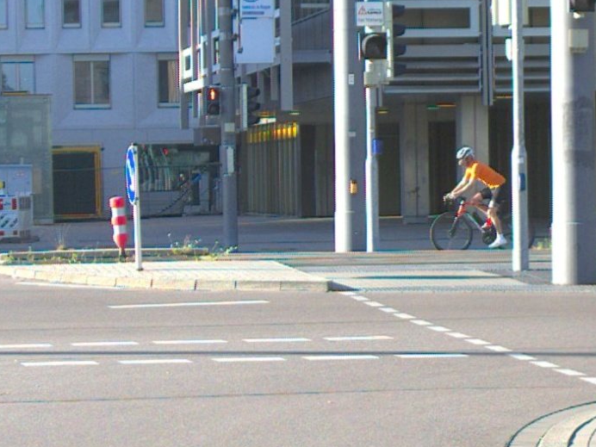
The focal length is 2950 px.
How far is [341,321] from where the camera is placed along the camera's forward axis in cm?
2486

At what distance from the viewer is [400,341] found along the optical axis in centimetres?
2299

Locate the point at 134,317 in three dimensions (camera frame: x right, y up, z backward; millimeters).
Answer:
(-1412, -805, -25547)

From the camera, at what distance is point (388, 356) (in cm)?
2143

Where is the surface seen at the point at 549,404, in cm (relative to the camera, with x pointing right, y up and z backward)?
(151, -107, -1769)

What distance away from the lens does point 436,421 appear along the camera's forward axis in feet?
54.0

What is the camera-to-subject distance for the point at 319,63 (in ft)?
220

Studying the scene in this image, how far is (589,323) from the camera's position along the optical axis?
2454cm

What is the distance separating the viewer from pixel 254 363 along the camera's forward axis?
20820 millimetres

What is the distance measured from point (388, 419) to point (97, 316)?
9225mm

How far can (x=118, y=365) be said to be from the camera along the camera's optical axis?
20.4 metres

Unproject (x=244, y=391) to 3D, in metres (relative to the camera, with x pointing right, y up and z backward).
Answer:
(-0.34, -1.05, -18.59)

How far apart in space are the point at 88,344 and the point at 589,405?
6.05 metres

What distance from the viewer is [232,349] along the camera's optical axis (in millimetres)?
22060

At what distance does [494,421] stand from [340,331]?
24.8 ft

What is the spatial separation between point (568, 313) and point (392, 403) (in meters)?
7.97

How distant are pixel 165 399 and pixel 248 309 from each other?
326 inches
